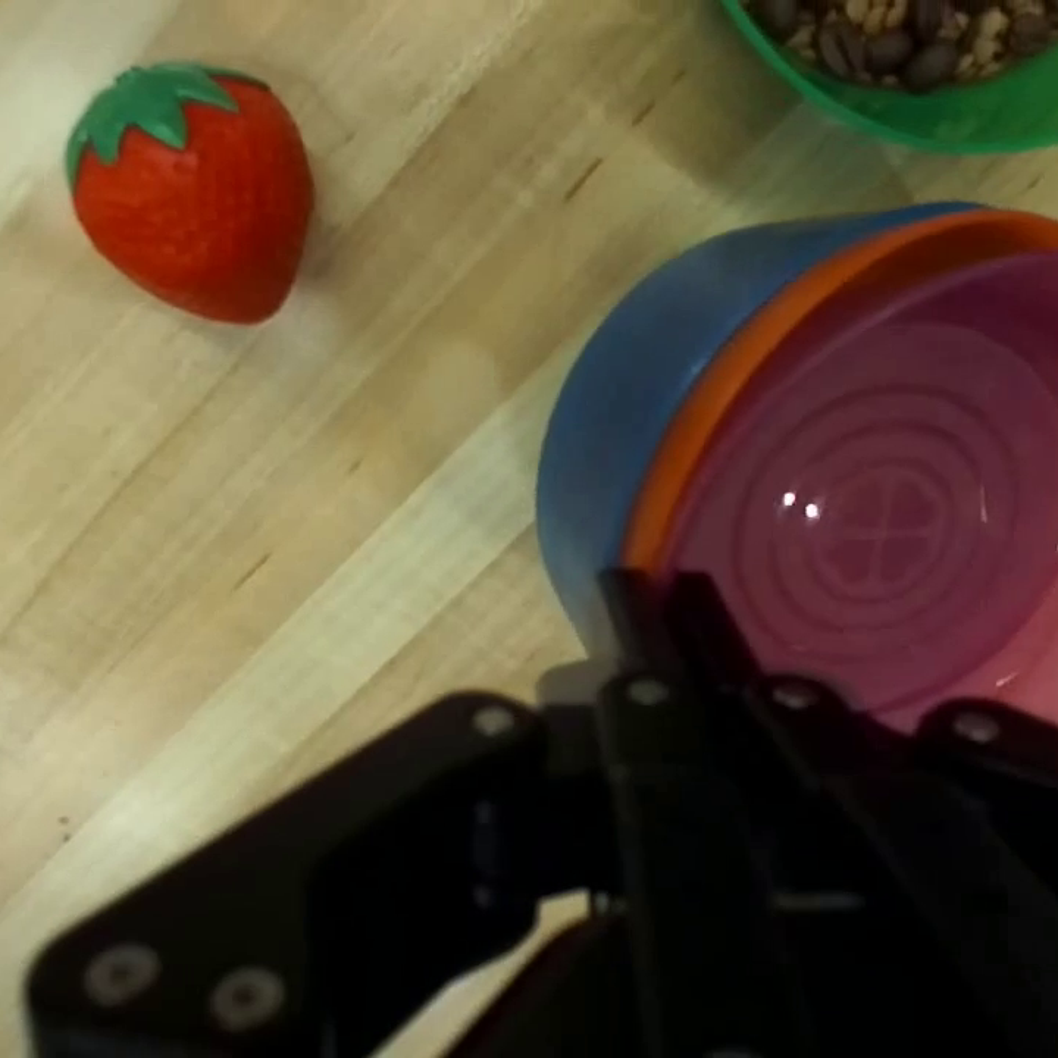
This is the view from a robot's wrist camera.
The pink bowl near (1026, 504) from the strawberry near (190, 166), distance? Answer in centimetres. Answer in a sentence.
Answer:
A string stretched from the pink bowl near (1026, 504) to the strawberry near (190, 166) would measure 17.2 centimetres.
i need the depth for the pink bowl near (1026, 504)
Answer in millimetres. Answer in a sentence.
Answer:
In camera coordinates, the pink bowl near (1026, 504) has a depth of 214 millimetres.
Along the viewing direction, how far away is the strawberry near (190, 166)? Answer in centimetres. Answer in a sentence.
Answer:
In camera coordinates, the strawberry near (190, 166) has a depth of 18.9 centimetres.
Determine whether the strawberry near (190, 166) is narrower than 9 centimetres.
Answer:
Yep
